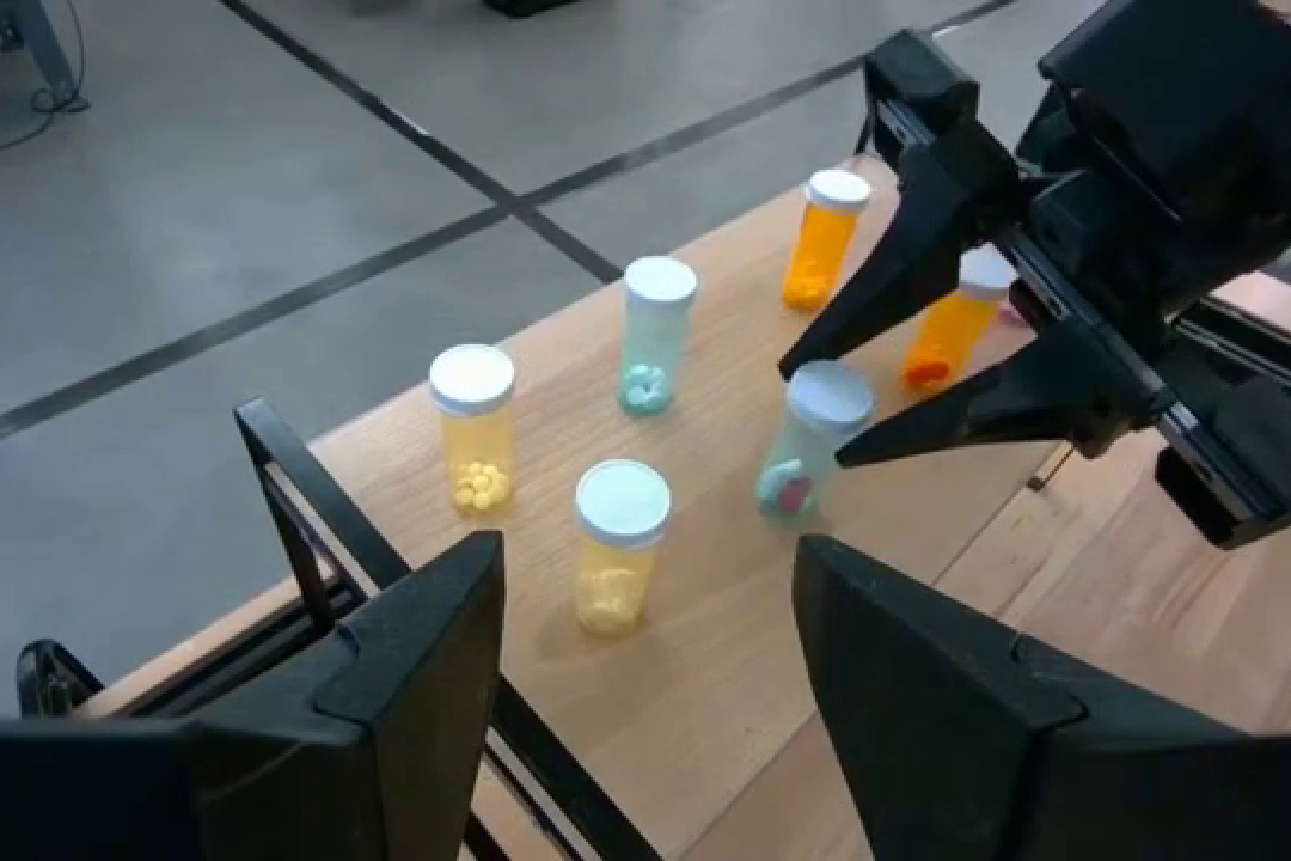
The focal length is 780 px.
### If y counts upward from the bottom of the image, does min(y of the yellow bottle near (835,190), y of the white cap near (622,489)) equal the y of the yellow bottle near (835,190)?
no

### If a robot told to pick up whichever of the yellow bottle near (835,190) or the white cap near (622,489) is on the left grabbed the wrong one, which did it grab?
the yellow bottle

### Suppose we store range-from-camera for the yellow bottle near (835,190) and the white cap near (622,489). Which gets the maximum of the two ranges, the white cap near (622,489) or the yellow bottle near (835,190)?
the yellow bottle

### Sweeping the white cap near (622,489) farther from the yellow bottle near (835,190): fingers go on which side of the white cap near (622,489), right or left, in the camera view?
right

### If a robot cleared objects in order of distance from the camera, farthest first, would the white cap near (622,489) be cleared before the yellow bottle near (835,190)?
no

